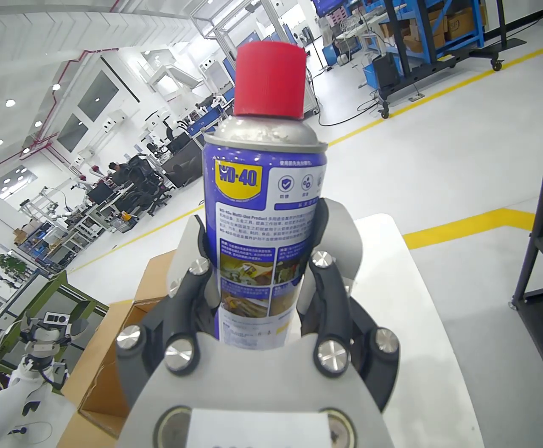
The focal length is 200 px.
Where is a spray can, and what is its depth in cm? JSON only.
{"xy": [264, 162], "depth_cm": 7.6}
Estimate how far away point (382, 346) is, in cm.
6.2
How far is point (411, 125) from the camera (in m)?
1.668
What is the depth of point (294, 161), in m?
0.078
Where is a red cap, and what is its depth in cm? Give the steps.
Position in the image: (270, 70)
Edges: (267, 116), (272, 41)
Size in the image = sqrt((272 - 267)^2 + (116 - 41)^2) = 75 px
True size ≈ 2.7 cm
Distance = focal length * true size / size in the image = 200 * 2.7 / 75 = 7.2 cm
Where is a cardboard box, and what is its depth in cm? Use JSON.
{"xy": [93, 386], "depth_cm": 37.3}
